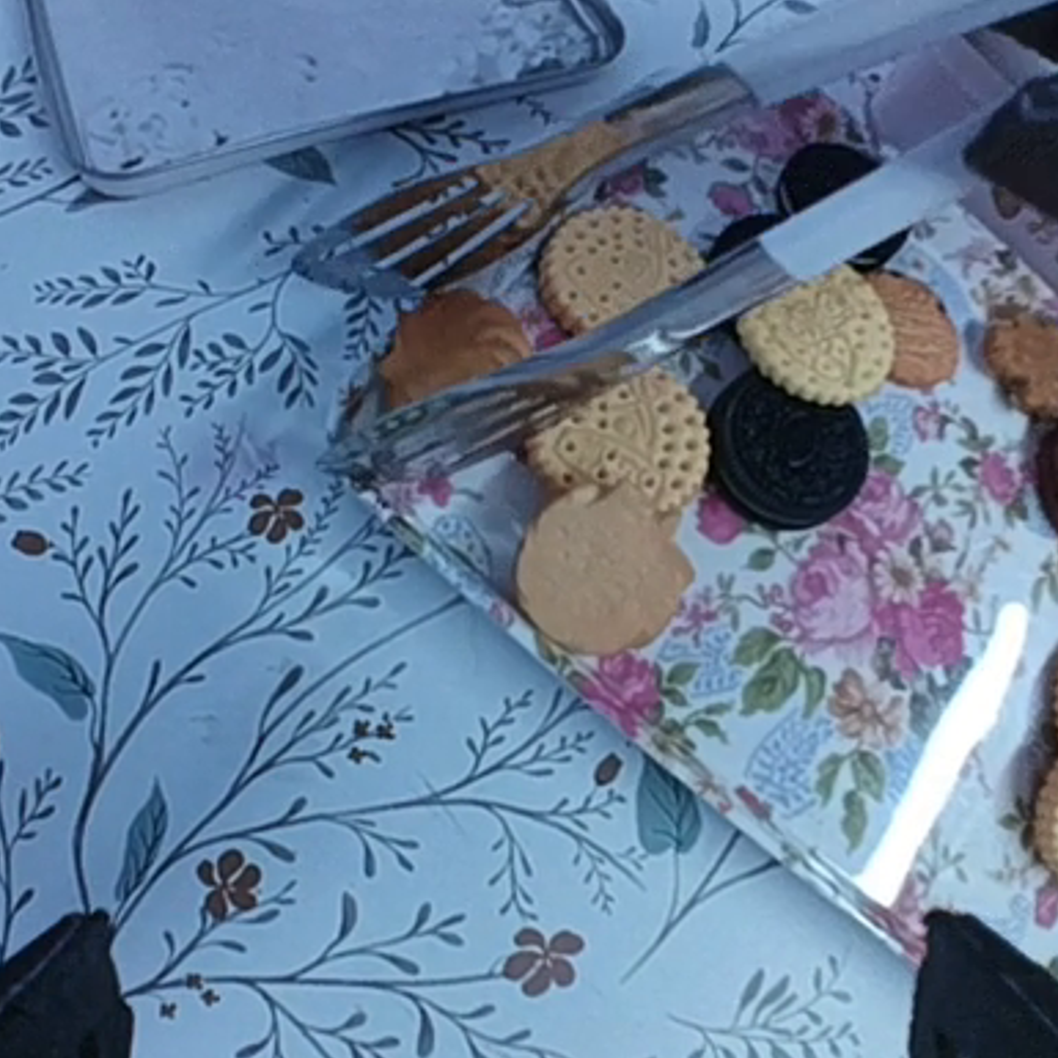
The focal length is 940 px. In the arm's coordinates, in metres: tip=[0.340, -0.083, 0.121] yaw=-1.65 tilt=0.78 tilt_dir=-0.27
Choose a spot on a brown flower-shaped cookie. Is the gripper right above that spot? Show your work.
Brown flower-shaped cookie: at (1045, 372)
Going straight down, the gripper lands at: (424, 886)
Offset right in the picture ≈ 0.196 m
Offset up in the picture ≈ 0.146 m
Picture right, in the arm's axes = (cos(yaw), sin(yaw)) = (cos(-1.65), sin(-1.65)) = (-0.079, -0.997)
Picture up, in the arm's axes = (-sin(yaw), cos(yaw)) = (0.997, -0.079)
Move = offset right * picture right + offset up * picture up = 0.196 * (-0.079, -0.997) + 0.146 * (0.997, -0.079) = (0.130, -0.207) m
Target = tip + move = (0.340, -0.083) + (0.130, -0.207) = (0.470, -0.290) m
Length of the move = sqrt(0.130^2 + (-0.207)^2) = 0.244 m
Lined up (within 0.02 m)? 0.244 >= 0.02, so no
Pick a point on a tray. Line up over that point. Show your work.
Tray: at (237, 9)
Going straight down, the gripper lands at: (424, 886)
Offset right in the picture ≈ -0.071 m
Offset up in the picture ≈ 0.262 m
Picture right, in the arm's axes = (cos(yaw), sin(yaw)) = (cos(-1.65), sin(-1.65)) = (-0.079, -0.997)
Picture up, in the arm's axes = (-sin(yaw), cos(yaw)) = (0.997, -0.079)
Move = offset right * picture right + offset up * picture up = -0.071 * (-0.079, -0.997) + 0.262 * (0.997, -0.079) = (0.267, 0.050) m
Target = tip + move = (0.340, -0.083) + (0.267, 0.050) = (0.607, -0.033) m
Length of the move = sqrt(0.267^2 + 0.050^2) = 0.272 m
Lined up before the move (within 0.02 m)? 0.272 >= 0.02, so no
